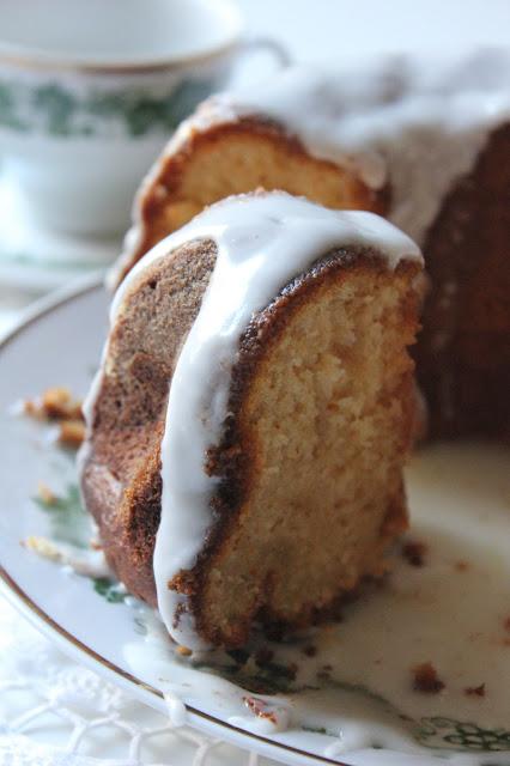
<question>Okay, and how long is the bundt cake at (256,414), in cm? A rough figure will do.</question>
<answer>I'd put the bundt cake at (256,414) at 9 centimetres.</answer>
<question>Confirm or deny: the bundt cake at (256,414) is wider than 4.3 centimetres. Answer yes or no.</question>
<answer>Yes</answer>
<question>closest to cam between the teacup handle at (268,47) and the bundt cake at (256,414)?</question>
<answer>The bundt cake is closer to the camera.</answer>
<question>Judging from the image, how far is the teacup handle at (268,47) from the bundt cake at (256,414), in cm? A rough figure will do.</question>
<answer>My estimate is 24 centimetres.</answer>
